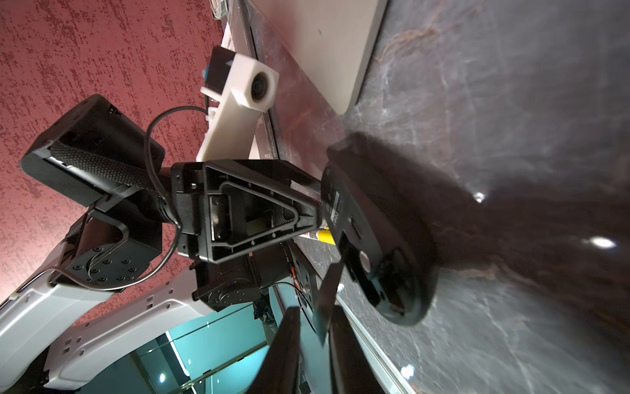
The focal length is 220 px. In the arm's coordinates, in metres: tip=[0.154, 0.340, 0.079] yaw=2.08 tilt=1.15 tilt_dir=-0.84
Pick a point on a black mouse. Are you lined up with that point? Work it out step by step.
Black mouse: pixel (384, 222)
Where the gripper would land if it went straight down: (377, 286)
Error right in the image ~ -0.011 m (measured parallel to the ground, though from here the point appears right of the landing spot)
Error up in the image ~ 0.027 m
Image right, in the arm's axes = (cos(yaw), sin(yaw)) = (cos(2.08), sin(2.08)) = (-0.487, 0.873)
Image up, in the arm's axes = (-sin(yaw), cos(yaw)) = (-0.873, -0.487)
Move = error right * image right + error up * image up = -0.011 * (-0.487, 0.873) + 0.027 * (-0.873, -0.487) = (-0.018, -0.023) m
New position = tip + move = (0.154, 0.340) + (-0.018, -0.023) = (0.136, 0.317) m
Distance to move = sqrt((-0.018)**2 + (-0.023)**2) = 0.029 m
Lined up (within 0.02 m)? 0.029 >= 0.02, so no
